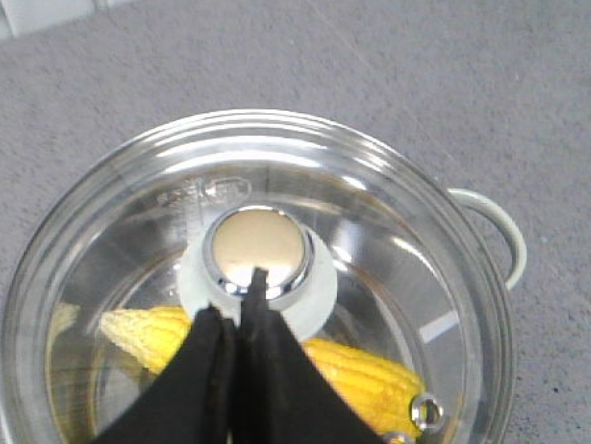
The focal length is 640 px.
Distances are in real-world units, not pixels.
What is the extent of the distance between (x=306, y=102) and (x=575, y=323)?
276 mm

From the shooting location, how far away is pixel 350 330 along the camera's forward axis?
0.380m

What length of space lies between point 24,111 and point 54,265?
282 millimetres

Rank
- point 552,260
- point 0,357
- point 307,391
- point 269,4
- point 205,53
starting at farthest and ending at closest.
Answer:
point 269,4, point 205,53, point 552,260, point 0,357, point 307,391

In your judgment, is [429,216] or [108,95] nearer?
[429,216]

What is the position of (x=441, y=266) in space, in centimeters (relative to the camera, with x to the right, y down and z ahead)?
(7.5, 2.3, 34.4)

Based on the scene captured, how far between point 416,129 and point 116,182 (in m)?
0.301

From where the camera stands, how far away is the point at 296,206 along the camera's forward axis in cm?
38.9

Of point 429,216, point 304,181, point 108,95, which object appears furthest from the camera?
point 108,95

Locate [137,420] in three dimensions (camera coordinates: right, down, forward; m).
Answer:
(-0.019, 0.024, 0.078)

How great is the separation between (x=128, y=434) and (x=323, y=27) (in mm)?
596

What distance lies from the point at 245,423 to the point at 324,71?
0.520 metres

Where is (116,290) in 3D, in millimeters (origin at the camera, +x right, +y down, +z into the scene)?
(-105, 40, 373)

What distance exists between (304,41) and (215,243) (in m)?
0.395

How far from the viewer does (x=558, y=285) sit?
486 millimetres

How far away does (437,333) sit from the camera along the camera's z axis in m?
0.341

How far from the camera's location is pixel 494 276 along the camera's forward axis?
0.327m

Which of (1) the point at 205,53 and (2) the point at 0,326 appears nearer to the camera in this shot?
(2) the point at 0,326

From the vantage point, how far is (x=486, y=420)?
295 millimetres

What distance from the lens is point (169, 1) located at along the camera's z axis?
25.06 inches

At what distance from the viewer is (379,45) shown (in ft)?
2.030

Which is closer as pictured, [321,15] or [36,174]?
[36,174]

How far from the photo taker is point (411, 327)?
35.9 cm
